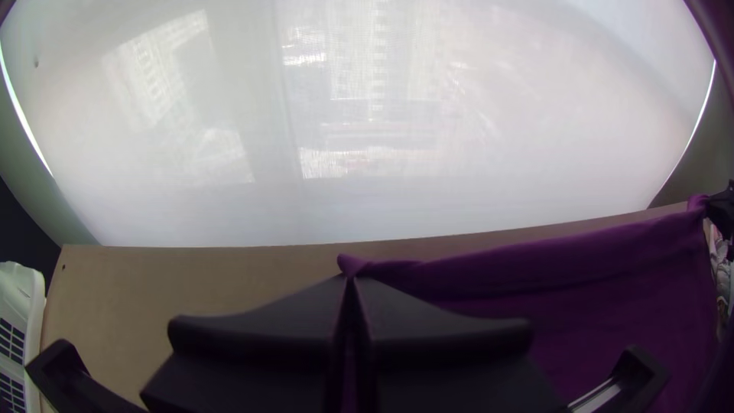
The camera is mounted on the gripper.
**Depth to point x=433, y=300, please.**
Approximately 12.8 centimeters.

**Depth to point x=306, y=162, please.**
Approximately 40.4 centimeters.

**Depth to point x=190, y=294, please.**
Approximately 13.5 centimeters.

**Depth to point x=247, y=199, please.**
Approximately 44.1 centimeters.

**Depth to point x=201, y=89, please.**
Approximately 29.3 centimeters.

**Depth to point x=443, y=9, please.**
Approximately 23.8 centimeters.

